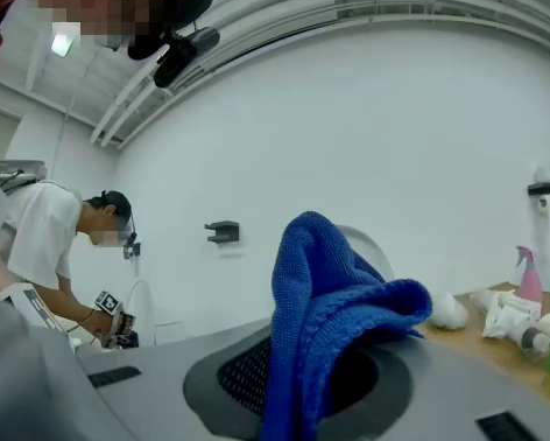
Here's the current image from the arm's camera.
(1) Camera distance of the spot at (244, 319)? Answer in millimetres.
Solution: 883 millimetres.
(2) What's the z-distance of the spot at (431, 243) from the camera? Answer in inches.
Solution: 22 inches.
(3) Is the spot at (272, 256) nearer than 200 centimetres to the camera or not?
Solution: Yes.
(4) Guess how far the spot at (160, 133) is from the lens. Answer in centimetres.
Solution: 181 centimetres.
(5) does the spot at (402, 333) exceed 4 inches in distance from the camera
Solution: No.
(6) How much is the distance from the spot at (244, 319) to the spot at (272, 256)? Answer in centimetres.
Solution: 39 centimetres.
